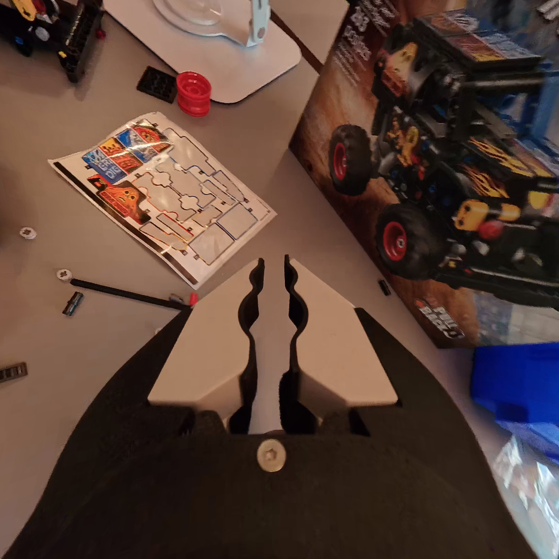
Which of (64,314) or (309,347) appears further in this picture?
(64,314)

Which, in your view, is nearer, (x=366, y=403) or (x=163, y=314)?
(x=366, y=403)

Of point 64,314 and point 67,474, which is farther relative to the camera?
point 64,314

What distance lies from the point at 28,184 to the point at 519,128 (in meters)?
0.31

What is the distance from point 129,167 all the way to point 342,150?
0.18 m

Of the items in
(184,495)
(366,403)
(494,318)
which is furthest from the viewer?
(494,318)

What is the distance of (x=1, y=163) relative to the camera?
0.581 feet

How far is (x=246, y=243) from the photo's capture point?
0.22 metres

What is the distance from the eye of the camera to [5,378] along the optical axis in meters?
0.14

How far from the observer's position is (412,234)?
0.680ft

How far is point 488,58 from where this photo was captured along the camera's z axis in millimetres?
131

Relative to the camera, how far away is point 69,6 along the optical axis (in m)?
0.21

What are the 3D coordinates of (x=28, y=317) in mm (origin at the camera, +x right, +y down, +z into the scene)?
(-161, 25, 155)

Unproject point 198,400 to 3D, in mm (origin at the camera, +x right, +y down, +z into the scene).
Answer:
(-21, 31, 62)

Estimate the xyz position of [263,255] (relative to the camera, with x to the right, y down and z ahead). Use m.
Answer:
(-0.014, -0.021, 0.221)

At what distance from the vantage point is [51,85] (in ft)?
0.68

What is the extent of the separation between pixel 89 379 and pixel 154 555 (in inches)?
6.20

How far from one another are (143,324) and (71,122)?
0.18 metres

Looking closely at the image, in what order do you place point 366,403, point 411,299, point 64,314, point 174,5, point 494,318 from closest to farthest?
point 366,403 < point 64,314 < point 494,318 < point 411,299 < point 174,5

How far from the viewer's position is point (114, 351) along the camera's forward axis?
16.3 cm

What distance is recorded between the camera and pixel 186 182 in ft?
0.72

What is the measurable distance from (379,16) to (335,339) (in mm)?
201

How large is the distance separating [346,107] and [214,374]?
0.724ft
